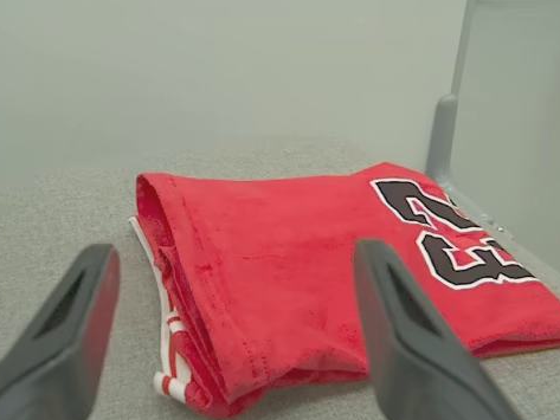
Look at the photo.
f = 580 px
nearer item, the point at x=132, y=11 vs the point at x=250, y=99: the point at x=132, y=11
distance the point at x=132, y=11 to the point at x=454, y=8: 52.5 cm
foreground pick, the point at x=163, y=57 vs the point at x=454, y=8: the point at x=163, y=57
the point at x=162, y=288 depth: 31.8 cm
